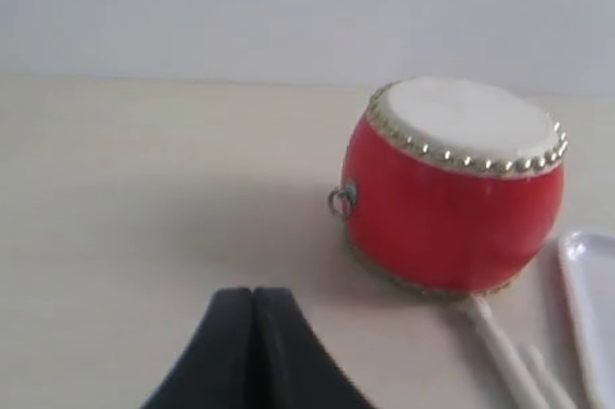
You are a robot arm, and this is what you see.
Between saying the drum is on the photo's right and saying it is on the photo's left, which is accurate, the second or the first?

the first

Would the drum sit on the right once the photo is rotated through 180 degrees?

no

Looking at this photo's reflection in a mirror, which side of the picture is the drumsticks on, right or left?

left

